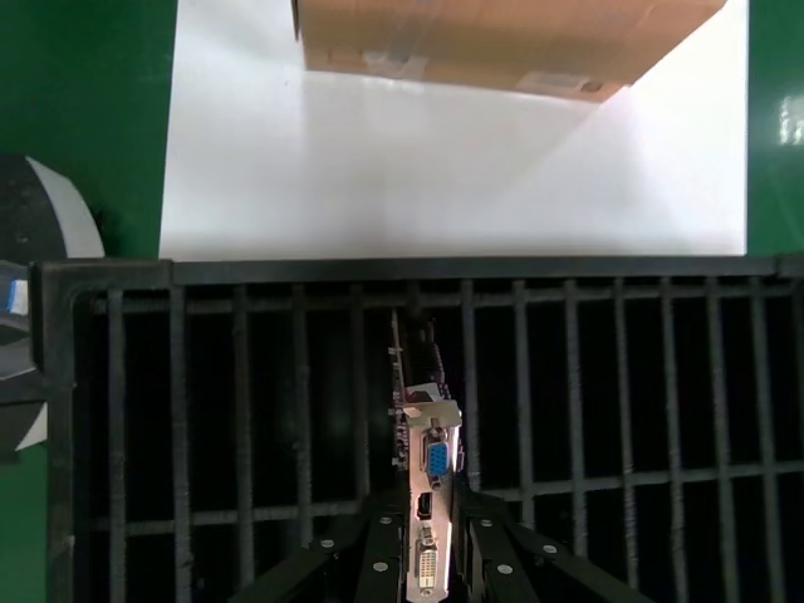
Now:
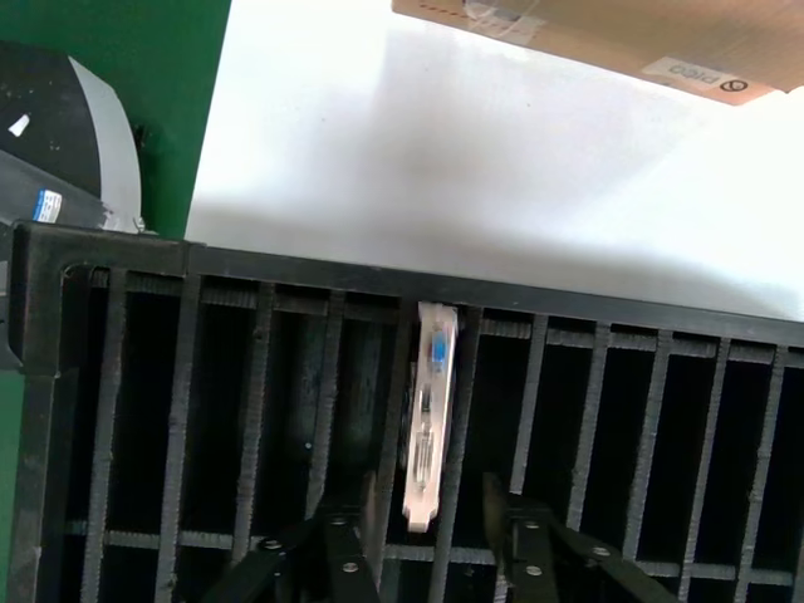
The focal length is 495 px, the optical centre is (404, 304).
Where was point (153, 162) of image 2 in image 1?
[116, 242]
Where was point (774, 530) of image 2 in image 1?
[693, 431]
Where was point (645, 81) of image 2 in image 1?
[521, 93]
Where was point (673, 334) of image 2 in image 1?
[576, 283]
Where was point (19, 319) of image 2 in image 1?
[39, 341]
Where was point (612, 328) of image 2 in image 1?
[526, 285]
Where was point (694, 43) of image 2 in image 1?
[549, 59]
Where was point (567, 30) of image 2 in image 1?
[451, 64]
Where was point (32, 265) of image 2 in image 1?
[45, 296]
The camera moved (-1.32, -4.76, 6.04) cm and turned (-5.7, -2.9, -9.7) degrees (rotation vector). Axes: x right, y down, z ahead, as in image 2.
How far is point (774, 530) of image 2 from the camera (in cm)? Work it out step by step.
In image 1: (693, 431)
Lens distortion: small
With the camera's turn undone = (693, 431) rotated by (5.7, 2.9, 9.7) degrees = (698, 432)
Disparity in y = 432 - 530 = -98 px
Pixels from centre = 432 - 304 = 128 px
Depth = (focal length * move down - pixels from centre * move ahead) / disparity = (495 * (-4.76) - 128 * 6.04) / (-98) = (-2356.2 - 773.12) / (-98) = -3129.32 / (-98) = 31.9 cm
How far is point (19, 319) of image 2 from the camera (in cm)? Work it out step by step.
In image 1: (39, 341)
Lens distortion: small
With the camera's turn undone = (39, 341) rotated by (5.7, 2.9, 9.7) degrees = (78, 233)
Disparity in y = 233 - 319 = -86 px
Pixels from centre = 233 - 304 = -71 px
Depth = (focal length * move down - pixels from centre * move ahead) / disparity = (495 * (-4.76) - (-71) * 6.04) / (-86) = (-2356.2 - (-428.84)) / (-86) = -1927.36 / (-86) = 22.4 cm
